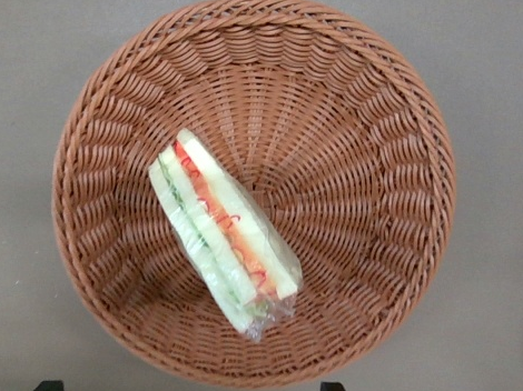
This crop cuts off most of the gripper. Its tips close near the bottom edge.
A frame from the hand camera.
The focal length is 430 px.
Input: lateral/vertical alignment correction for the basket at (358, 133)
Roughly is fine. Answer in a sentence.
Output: Correction is 5 in right and 4 in up.
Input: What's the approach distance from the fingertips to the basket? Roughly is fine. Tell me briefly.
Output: 8 in ahead.
